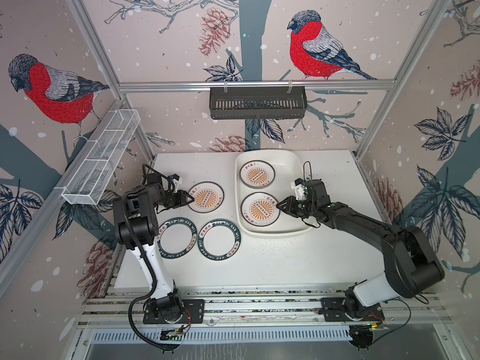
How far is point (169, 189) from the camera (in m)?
0.921
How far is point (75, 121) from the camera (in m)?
0.737
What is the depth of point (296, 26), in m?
0.811
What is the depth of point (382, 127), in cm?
108.0
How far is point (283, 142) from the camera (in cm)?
123.4
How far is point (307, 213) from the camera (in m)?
0.768
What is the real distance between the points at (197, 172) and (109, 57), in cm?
61.2
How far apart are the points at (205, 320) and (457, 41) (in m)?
1.203
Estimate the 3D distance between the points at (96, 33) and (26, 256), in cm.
75.9
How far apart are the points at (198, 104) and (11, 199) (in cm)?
71.7
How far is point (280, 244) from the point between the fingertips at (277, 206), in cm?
15.9
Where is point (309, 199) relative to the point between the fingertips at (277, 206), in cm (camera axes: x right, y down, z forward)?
8.3, -4.8, -15.6
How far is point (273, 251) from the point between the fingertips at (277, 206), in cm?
18.3
